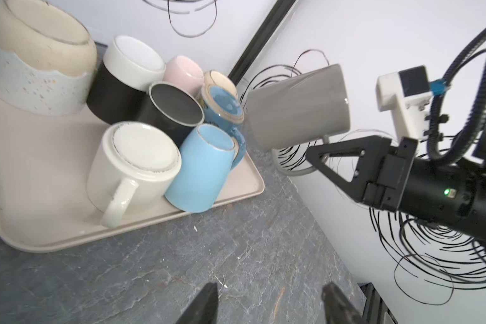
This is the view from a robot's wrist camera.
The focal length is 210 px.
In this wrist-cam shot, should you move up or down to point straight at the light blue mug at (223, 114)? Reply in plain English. In the camera picture, the jaws need to travel toward the light blue mug at (223, 114) by going up.
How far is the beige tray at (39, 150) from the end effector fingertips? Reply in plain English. The separation between the fingertips and the beige tray measures 312 mm.
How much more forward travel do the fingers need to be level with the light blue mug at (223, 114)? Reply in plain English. The approach-axis offset between the TCP and the light blue mug at (223, 114) is 281 mm.
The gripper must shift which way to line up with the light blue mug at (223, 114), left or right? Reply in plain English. To reach the light blue mug at (223, 114), the hand has to go left.
